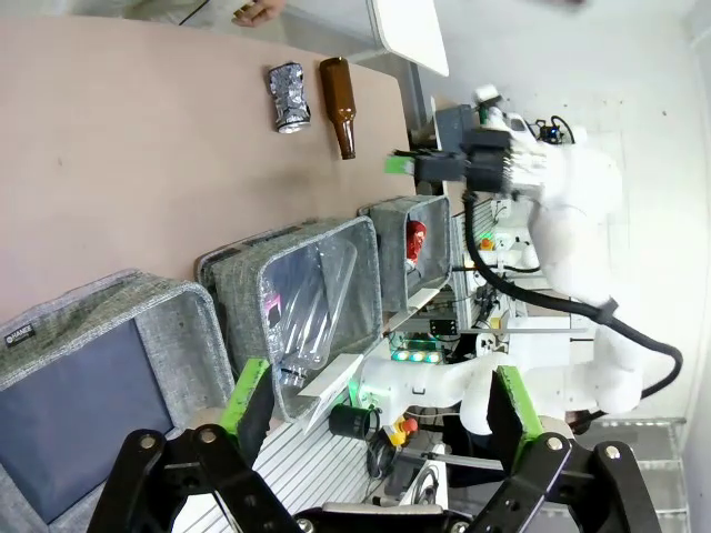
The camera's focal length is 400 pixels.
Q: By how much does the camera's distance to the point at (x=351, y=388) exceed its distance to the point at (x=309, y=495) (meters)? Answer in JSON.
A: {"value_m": 0.150}
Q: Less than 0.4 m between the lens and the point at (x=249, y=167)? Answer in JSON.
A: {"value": false}
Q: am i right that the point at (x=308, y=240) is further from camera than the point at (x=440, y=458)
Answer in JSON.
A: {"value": false}
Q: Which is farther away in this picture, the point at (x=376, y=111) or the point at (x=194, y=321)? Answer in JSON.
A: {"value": "point at (x=376, y=111)"}
